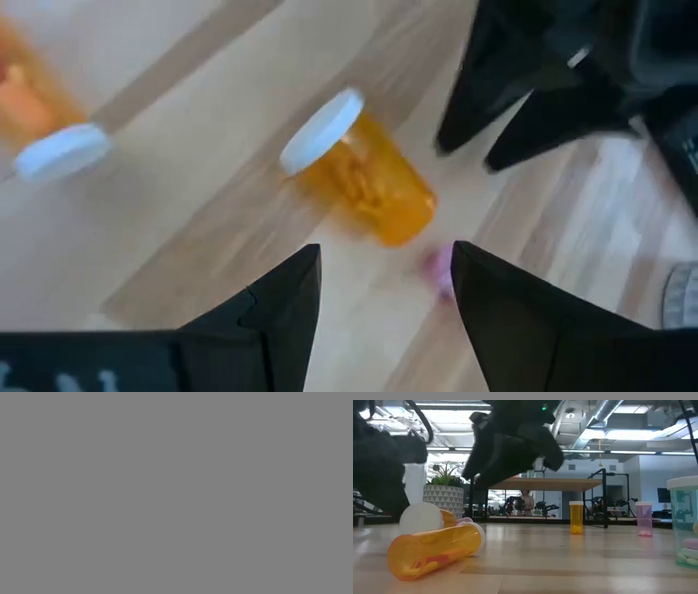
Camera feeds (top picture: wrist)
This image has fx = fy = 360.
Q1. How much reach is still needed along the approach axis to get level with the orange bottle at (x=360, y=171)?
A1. 2.4 inches

